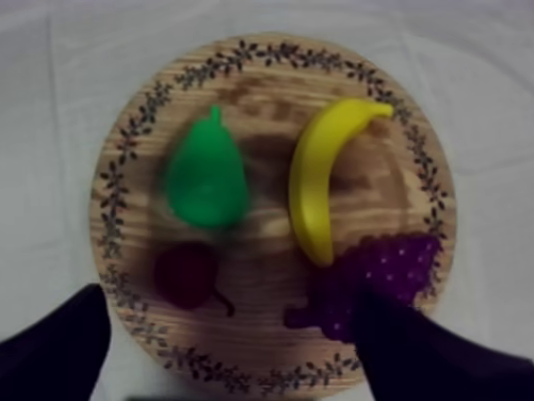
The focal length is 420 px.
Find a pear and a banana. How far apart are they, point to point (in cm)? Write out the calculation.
Pear: at (207, 176), depth ≈ 27.8 cm
Banana: at (321, 176), depth ≈ 29.9 cm
Difference in the image plane ≈ 8.0 cm
Depth difference = 29.9 − 27.8 = 2.1 cm
Total distance = √(difference in the image plane² + depth difference²) = √(8.0² + 2.1²) = 8.3 cm
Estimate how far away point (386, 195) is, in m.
0.33
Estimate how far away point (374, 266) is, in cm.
28.2
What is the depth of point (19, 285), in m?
0.31
